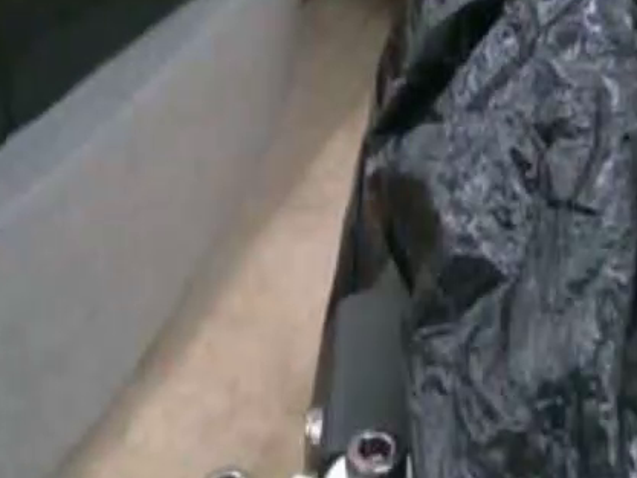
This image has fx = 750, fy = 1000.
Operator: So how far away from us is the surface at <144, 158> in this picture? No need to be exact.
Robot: Approx. 57 centimeters
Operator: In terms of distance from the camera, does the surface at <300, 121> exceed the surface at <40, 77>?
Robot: Yep
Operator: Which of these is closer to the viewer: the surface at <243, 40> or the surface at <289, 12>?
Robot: The surface at <243, 40>
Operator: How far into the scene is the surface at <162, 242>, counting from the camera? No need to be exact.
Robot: Approx. 61 centimeters
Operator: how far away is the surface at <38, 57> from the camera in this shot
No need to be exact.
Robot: Approx. 47 centimeters
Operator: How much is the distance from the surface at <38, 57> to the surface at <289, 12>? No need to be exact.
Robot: Approx. 43 centimeters
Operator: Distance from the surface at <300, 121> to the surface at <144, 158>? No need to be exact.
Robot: Approx. 36 centimeters
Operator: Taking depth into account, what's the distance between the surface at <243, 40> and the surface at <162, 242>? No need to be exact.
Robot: Approx. 18 centimeters
